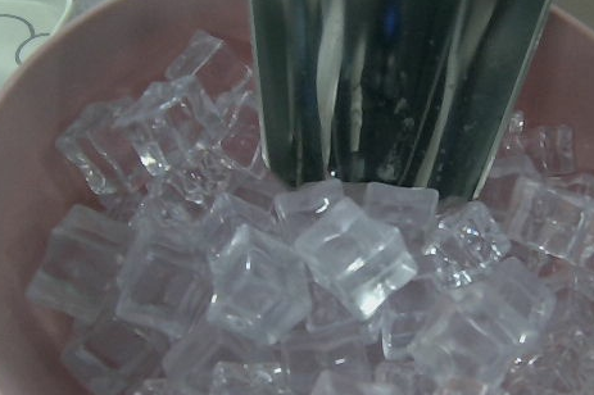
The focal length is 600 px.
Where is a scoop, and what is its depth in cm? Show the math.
Pixel: (420, 98)
Opposite edges: (255, 55), (533, 55)
Size in the image = 533 − 255 = 278 px
Real size ≈ 8.5 cm
Depth = focal length × real size / size in the image = 600 × 8.5 / 278 = 18.3 cm
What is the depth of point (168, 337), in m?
0.169
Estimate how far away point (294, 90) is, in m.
0.187
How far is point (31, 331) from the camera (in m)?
0.154
